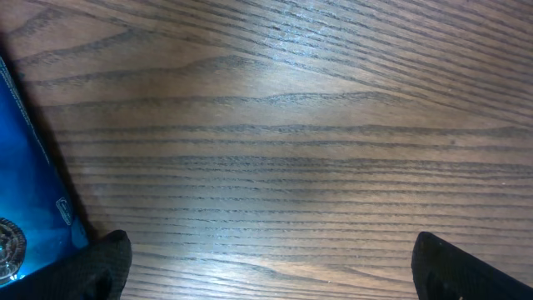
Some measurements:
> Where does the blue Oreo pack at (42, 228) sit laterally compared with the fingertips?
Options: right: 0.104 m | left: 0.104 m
left: 0.104 m
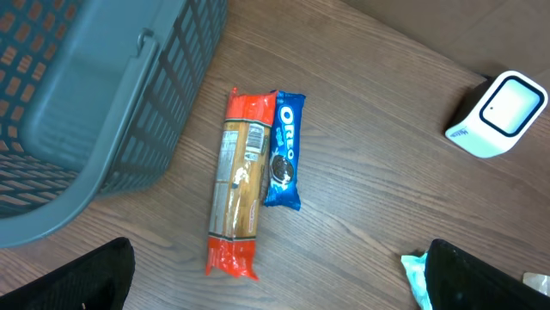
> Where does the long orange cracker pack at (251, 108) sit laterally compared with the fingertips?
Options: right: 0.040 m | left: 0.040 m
left: 0.040 m
